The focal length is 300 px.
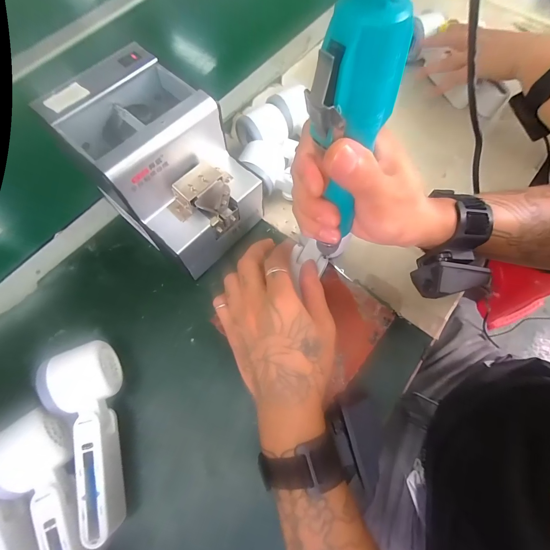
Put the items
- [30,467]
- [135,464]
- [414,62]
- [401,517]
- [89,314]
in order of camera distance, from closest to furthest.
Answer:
[30,467] → [135,464] → [89,314] → [401,517] → [414,62]

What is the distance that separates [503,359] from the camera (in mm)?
457

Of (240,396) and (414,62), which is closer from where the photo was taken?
(240,396)

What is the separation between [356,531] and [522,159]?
507 mm

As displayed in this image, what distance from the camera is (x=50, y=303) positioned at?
345 millimetres

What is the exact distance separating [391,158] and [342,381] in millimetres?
201

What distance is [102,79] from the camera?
11.16 inches

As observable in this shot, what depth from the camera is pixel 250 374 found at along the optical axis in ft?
0.876

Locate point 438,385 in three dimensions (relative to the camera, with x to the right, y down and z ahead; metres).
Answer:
(0.238, 0.161, 0.440)

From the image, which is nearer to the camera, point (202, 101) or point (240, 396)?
point (202, 101)

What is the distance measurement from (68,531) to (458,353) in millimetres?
514

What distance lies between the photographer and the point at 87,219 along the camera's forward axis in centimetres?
39.3

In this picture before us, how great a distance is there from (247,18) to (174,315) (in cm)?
106.3

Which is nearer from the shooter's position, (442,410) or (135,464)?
(135,464)

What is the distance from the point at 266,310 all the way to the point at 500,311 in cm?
91.9

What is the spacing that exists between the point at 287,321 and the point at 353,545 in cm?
16.2

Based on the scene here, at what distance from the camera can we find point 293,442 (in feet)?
0.757

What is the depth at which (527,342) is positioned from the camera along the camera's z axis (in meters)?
1.031

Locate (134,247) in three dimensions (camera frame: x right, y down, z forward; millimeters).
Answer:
(-179, -36, 387)

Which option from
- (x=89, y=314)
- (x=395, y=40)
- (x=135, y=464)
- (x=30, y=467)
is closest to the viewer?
(x=395, y=40)

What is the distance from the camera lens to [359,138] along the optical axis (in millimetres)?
170

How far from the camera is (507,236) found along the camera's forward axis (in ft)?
0.867

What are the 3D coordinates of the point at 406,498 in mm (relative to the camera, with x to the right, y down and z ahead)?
(173, 294, 398)
